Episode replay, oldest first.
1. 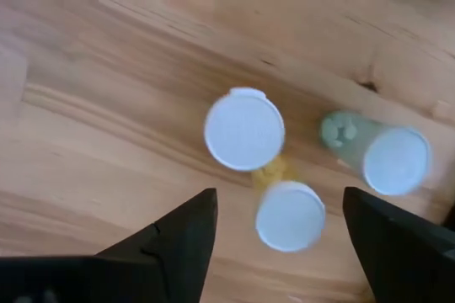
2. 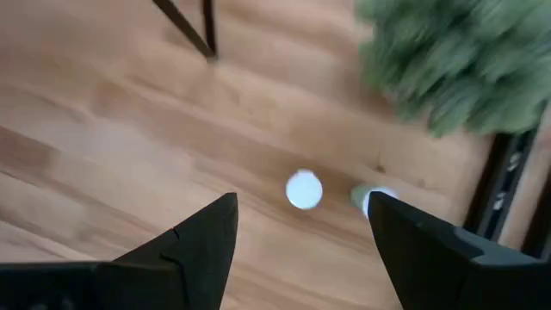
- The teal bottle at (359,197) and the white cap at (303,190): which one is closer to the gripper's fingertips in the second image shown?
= white cap
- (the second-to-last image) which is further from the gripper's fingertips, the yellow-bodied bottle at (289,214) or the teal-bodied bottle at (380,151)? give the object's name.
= teal-bodied bottle
